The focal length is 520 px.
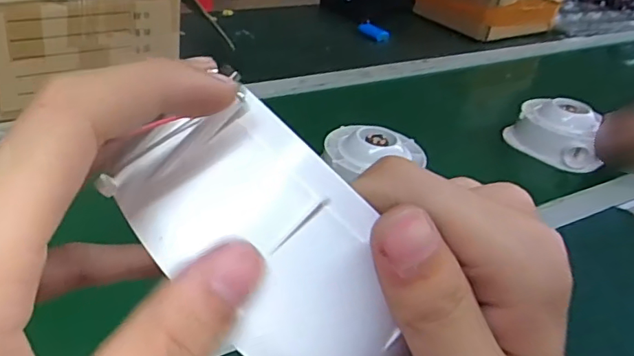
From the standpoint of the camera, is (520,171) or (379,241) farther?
(520,171)

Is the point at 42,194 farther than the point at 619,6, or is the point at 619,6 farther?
the point at 619,6

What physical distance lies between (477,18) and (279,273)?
1175mm

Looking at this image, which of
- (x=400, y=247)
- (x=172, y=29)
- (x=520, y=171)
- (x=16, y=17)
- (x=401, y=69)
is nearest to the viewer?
(x=400, y=247)

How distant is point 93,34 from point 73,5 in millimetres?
49

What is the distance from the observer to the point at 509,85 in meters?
1.33

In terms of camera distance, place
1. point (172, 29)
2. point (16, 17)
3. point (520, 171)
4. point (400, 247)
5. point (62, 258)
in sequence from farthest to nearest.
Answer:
point (520, 171), point (172, 29), point (16, 17), point (62, 258), point (400, 247)

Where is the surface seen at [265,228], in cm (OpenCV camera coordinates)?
(-1.4, 1.3, 13.8)

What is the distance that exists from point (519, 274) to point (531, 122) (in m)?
0.75

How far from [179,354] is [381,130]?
595mm

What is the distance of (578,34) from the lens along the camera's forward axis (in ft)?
4.31

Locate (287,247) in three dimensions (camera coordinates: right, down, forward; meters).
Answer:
(-0.008, 0.018, 0.138)

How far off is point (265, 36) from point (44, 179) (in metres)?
1.03

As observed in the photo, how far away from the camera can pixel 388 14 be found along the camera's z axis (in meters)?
1.26

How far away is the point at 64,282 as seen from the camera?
0.15 metres

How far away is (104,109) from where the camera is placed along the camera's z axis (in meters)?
0.11

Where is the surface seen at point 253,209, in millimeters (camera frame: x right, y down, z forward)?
(-17, 8, 138)

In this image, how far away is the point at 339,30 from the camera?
114.9 centimetres

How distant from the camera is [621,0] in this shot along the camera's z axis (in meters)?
1.49

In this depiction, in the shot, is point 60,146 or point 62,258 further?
point 62,258

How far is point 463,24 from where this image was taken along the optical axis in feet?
4.05

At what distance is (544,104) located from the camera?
0.85m

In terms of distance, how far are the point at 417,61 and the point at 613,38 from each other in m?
0.62
